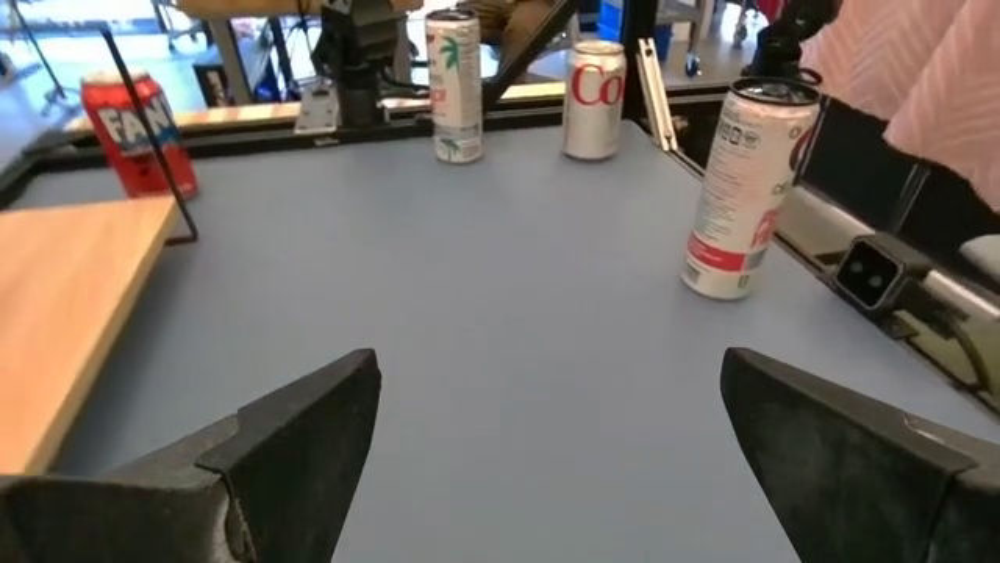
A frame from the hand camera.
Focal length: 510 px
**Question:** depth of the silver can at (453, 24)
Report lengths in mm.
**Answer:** Somewhere near 536 millimetres.

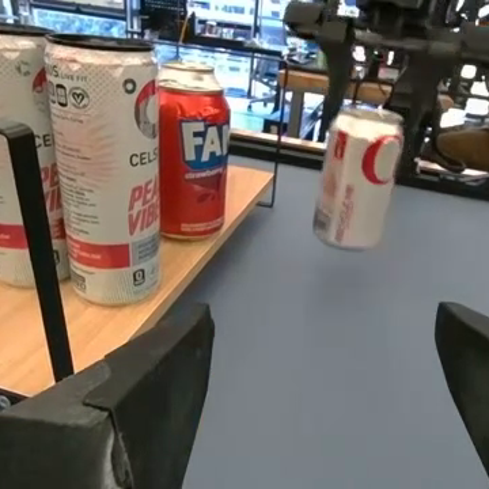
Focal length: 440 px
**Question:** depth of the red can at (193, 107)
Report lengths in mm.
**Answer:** Somewhere near 319 millimetres.

